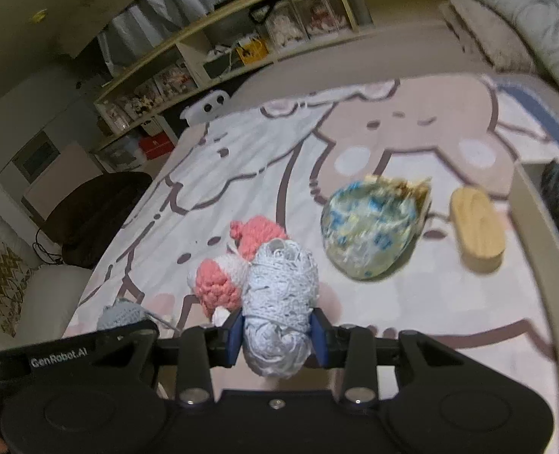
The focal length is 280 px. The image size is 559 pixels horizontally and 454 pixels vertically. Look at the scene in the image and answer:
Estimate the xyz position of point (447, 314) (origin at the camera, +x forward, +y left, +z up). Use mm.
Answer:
(184, -131, -66)

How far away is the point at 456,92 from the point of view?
37.3 cm

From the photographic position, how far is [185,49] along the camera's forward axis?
1.006m

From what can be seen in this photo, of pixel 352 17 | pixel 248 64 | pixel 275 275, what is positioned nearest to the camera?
pixel 275 275

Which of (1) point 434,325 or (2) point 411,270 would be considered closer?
(1) point 434,325

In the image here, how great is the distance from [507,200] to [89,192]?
1330 mm

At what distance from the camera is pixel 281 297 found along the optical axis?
0.407ft

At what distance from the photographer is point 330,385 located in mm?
180

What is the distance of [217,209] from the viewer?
1.284 ft

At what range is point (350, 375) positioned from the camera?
0.202ft

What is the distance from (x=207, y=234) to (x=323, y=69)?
0.609 m

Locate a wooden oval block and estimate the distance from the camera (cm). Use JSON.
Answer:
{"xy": [477, 234], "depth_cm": 20.1}

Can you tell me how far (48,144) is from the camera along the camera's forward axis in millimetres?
1620

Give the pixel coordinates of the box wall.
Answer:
(532, 224)

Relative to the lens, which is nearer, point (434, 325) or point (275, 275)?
point (275, 275)

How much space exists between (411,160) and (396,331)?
0.218m

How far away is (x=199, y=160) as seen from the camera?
53.0 centimetres

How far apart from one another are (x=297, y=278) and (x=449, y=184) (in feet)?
0.780

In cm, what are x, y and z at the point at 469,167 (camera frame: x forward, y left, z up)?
(27.2, -22.2, 7.4)
